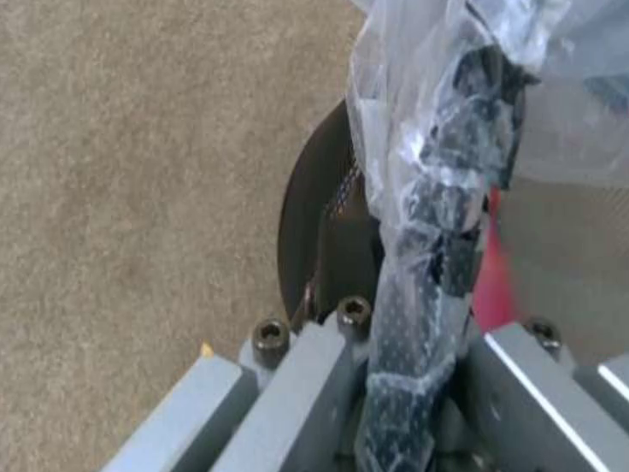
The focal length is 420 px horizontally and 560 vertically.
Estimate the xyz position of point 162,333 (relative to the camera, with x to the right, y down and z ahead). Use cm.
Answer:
(-12.3, 5.9, 34.9)

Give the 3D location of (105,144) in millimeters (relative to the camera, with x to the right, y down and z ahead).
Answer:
(-175, -58, 357)

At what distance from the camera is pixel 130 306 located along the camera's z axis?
34.8cm

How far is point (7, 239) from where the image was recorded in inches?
13.57

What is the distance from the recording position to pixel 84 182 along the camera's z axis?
1.158ft

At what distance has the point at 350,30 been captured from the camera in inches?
15.23

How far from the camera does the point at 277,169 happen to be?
1.209 feet

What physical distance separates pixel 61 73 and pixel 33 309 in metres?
0.148

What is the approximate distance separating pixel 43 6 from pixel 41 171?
0.109 m

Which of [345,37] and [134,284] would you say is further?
[345,37]

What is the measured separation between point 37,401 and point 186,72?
0.230m

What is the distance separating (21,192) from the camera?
0.348 meters

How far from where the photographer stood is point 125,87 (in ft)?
1.186

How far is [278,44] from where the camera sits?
37.7 cm

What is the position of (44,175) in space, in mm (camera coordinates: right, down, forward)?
(-221, -37, 351)

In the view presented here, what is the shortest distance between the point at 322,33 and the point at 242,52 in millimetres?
75

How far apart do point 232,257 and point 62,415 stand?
15.7 centimetres

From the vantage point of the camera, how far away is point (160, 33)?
368 mm

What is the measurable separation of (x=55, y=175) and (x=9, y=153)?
3.8 cm
